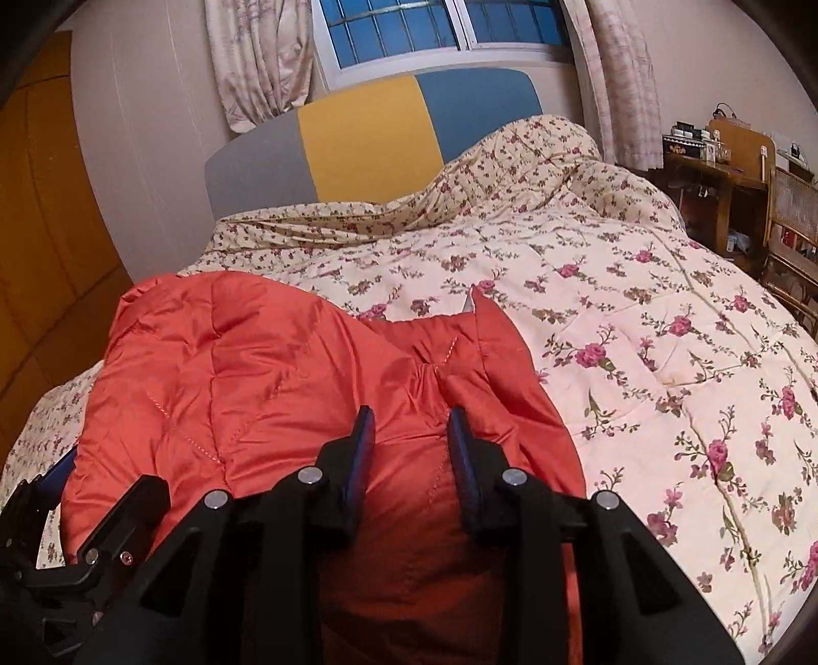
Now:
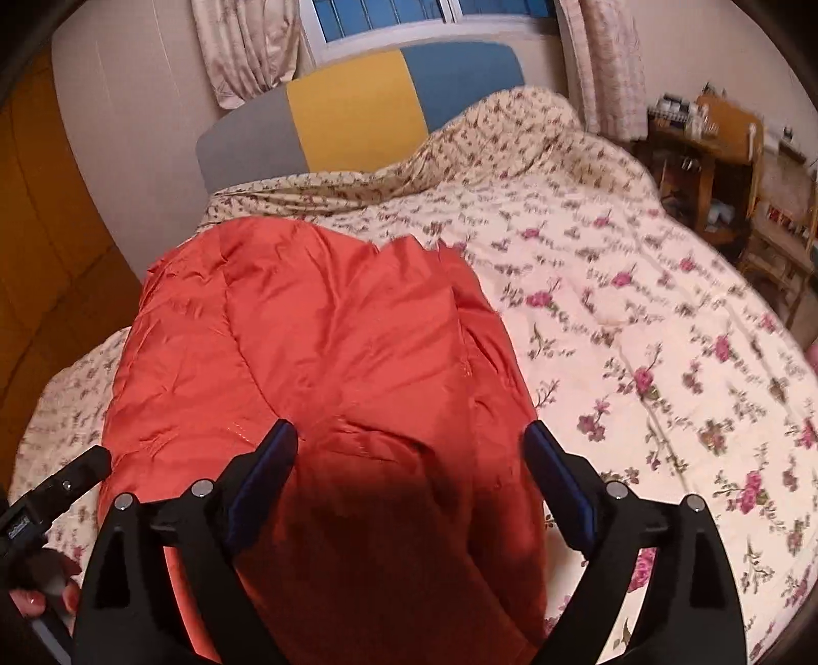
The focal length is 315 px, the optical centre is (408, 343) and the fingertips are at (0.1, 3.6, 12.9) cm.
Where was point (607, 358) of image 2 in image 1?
[677, 432]
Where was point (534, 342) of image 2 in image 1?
[589, 415]
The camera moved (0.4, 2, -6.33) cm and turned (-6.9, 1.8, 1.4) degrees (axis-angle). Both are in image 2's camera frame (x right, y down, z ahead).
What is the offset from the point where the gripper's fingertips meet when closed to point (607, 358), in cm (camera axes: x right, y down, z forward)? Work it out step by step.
Match in image 1: (677, 432)
Lens distortion: too large to triangulate
Depth by eye ~ 19.6 cm
Right of the camera ~ 14.4 cm
Down from the camera ~ 1.1 cm
From the fingertips = (right, down, depth) - fingertips = (14.4, 1.1, 19.6) - (0.1, 3.6, 12.9) = (14.3, -2.5, 6.7) cm
Between the fingers? no
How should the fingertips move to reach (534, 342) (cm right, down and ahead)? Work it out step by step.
Match in image 1: (589, 415)
Lens distortion: too large to triangulate
Depth by eye ~ 22.3 cm
Right of the camera ~ 9.4 cm
Down from the camera ~ 0.0 cm
From the fingertips = (right, down, depth) - fingertips = (9.4, 0.0, 22.3) - (0.1, 3.6, 12.9) = (9.3, -3.6, 9.4) cm
Between the fingers? no
